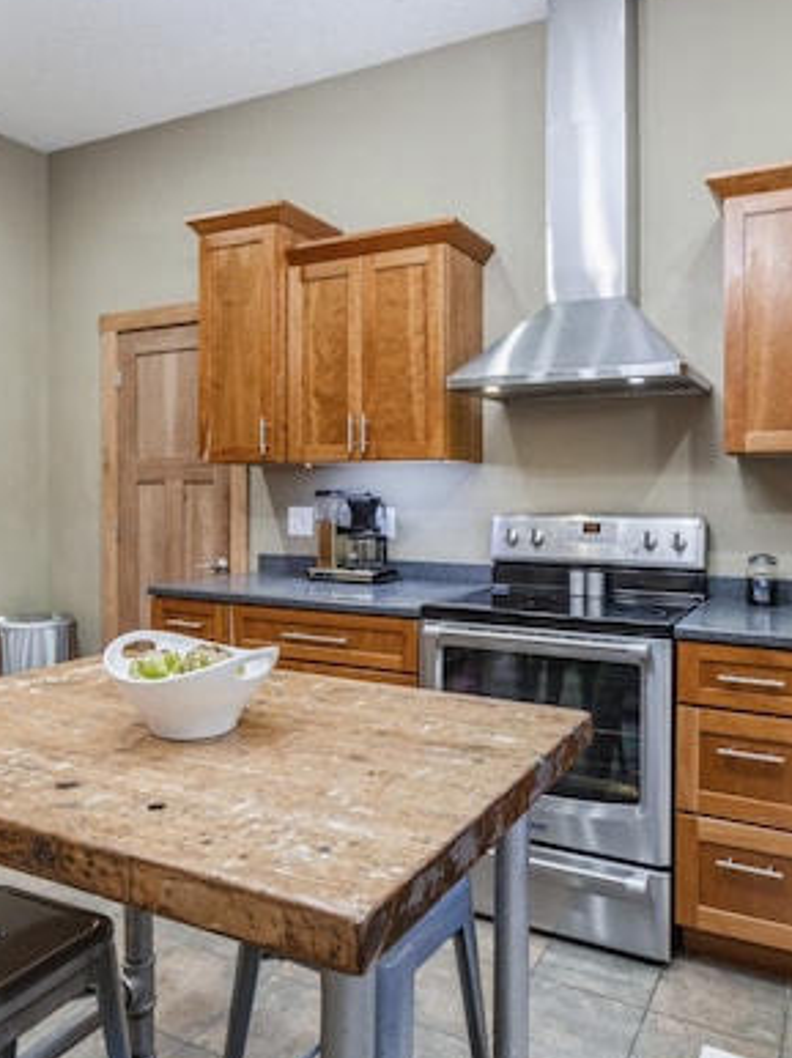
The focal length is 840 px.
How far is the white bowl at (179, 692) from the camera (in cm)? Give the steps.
Edge pixels: (104, 649), (271, 674)
Actual span ~ 25.9 cm
Span in the image = sqrt((271 - 104)**2 + (674 - 649)**2) = 169 px
Distance = focal length * actual span / span in the image = 840 * 25.9 / 169 = 128.7 cm
